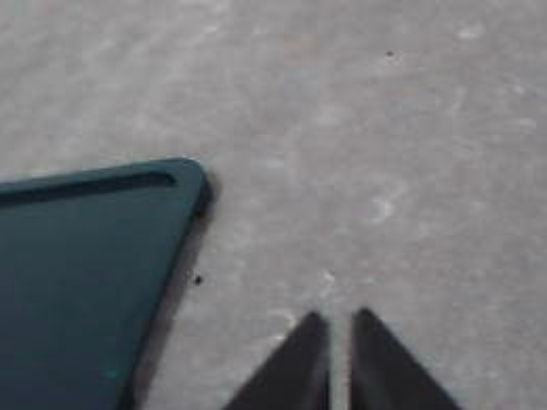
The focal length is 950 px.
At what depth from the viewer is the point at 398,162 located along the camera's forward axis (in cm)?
37.8

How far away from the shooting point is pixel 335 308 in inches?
12.65

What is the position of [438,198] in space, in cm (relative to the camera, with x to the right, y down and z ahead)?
(6.2, -0.2, 35.2)

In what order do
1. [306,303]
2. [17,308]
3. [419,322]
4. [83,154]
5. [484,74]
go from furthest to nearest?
[83,154]
[484,74]
[17,308]
[306,303]
[419,322]

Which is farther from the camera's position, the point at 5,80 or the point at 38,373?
the point at 5,80

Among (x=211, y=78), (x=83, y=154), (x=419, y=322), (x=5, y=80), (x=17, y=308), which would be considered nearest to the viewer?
(x=419, y=322)

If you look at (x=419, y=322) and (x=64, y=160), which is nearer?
(x=419, y=322)

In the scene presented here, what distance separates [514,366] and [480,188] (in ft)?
0.294

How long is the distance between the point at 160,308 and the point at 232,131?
11.4 centimetres

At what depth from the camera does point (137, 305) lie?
0.342 m

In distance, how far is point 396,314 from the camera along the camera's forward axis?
31.0 centimetres

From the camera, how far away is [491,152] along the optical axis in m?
0.367

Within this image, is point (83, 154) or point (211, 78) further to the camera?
point (211, 78)

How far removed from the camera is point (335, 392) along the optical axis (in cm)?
29.1

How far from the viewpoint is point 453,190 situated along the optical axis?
35.5 cm

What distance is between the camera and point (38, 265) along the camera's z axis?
383mm

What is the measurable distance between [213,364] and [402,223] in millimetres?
86

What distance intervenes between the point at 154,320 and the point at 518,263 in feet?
0.415

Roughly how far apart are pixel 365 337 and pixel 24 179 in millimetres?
348

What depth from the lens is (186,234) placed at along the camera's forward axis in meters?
0.373

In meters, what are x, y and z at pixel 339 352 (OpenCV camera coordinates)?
(0.021, 0.046, 0.305)

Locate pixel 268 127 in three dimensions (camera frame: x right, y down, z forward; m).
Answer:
(-0.002, -0.035, 0.428)

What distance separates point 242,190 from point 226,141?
42mm
